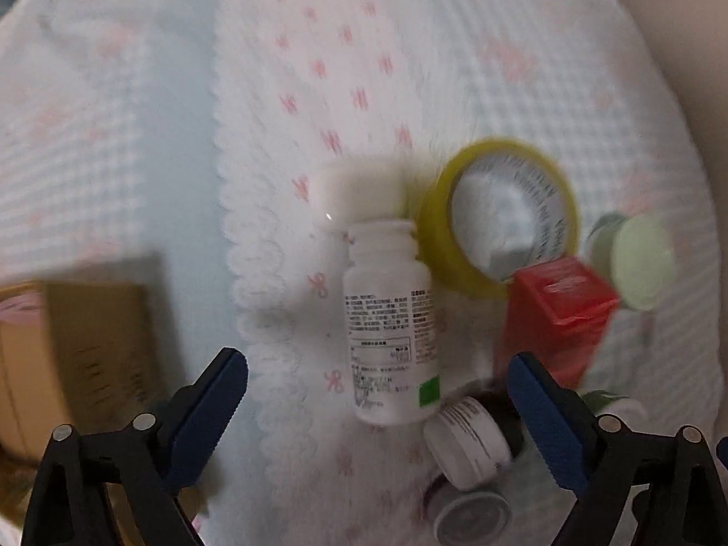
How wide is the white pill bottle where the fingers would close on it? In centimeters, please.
4.2 cm
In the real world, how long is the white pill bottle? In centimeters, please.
10.1 cm
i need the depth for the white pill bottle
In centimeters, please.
15.3 cm
